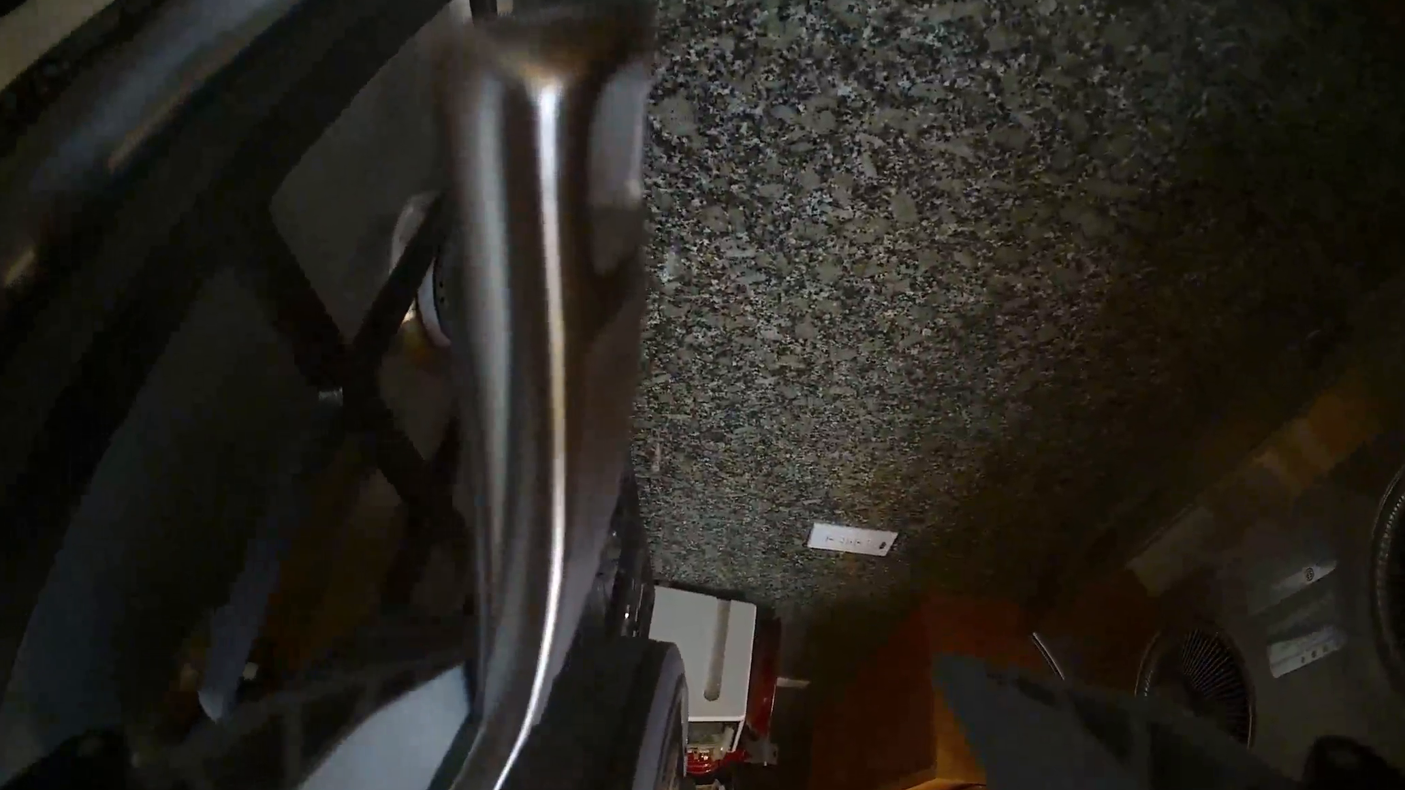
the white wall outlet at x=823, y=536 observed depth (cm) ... 90.8
